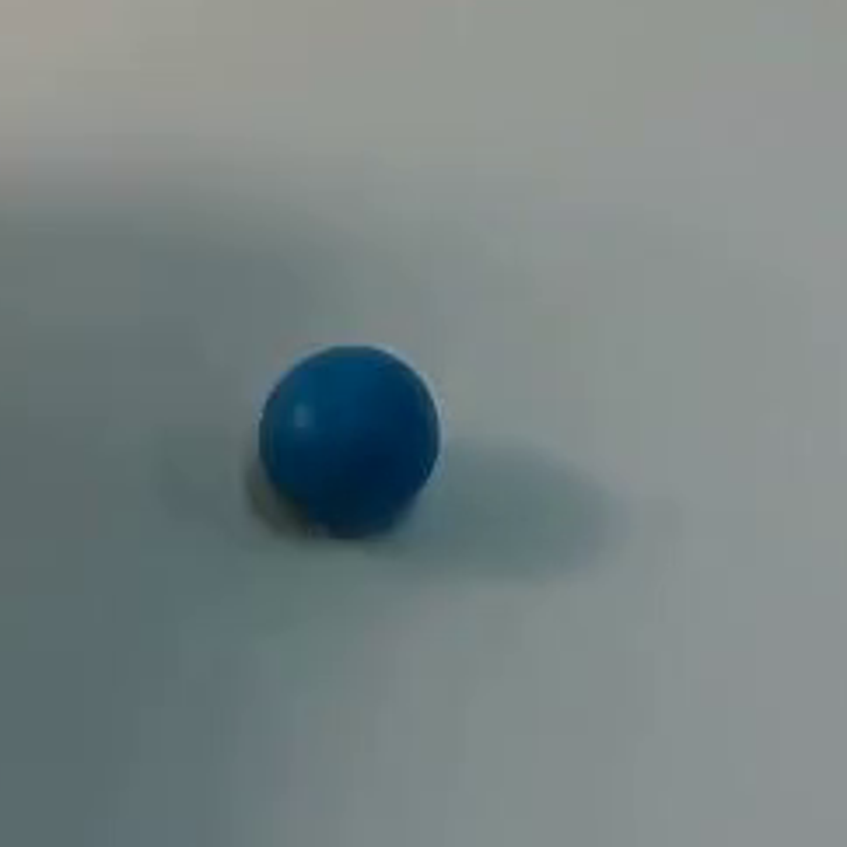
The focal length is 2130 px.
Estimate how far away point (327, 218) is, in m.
0.61
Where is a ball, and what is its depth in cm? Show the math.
Pixel: (348, 432)
Endpoints: (329, 536), (366, 348)
Size in pixels = sqrt((366 - 329)^2 + (536 - 348)^2) = 192 px
Physical size ≈ 4.7 cm
Depth = focal length * physical size / size in pixels = 2130 * 4.7 / 192 = 52.1 cm
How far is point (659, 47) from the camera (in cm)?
66.7
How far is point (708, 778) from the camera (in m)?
0.48
